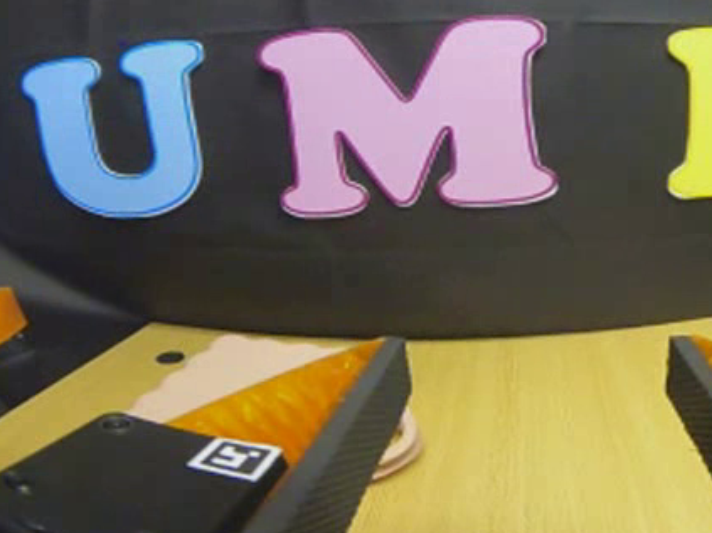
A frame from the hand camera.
Tell me how far into the scene the spot at (x=339, y=14) sits, measured from the camera.
Options: 631 mm | 387 mm | 1030 mm
Answer: 631 mm
At what distance from the camera does the spot at (x=520, y=0) appear?
Options: 1140 mm | 580 mm
Answer: 580 mm
Tell me whether the spot at (x=470, y=315) is closer to the camera than the spot at (x=628, y=17).
Options: Yes | No
Answer: No
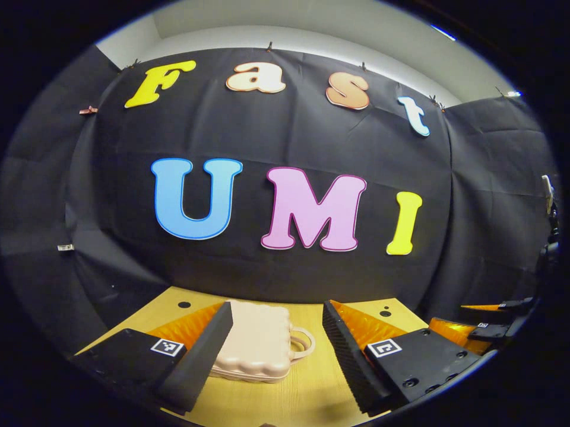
Tell me how far into the scene the spot at (x=428, y=296) sits, measured from the camera.
Options: 2033 mm | 1257 mm | 777 mm
Answer: 777 mm
At what distance from the camera does the spot at (x=200, y=207) appear?
Options: 1185 mm | 623 mm | 328 mm
Answer: 623 mm
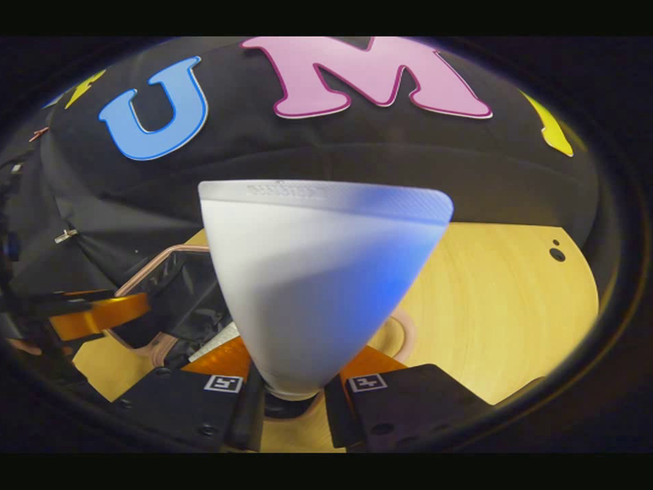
Tell me how far into the scene the spot at (x=249, y=148) sits, measured from the camera.
Options: 212 mm | 547 mm | 132 mm | 341 mm
Answer: 341 mm
At what distance from the camera does the spot at (x=446, y=158) appear?
Options: 646 mm | 1319 mm | 155 mm | 317 mm
Answer: 317 mm
